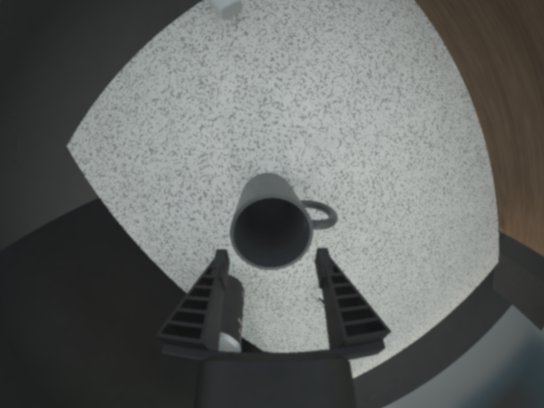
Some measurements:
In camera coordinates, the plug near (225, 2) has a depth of 17.9 cm.
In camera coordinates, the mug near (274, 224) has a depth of 28.2 cm.
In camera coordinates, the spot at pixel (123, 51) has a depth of 81.8 cm.
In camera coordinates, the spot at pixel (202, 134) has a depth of 25.7 cm.
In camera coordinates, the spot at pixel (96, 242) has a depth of 48.3 cm.
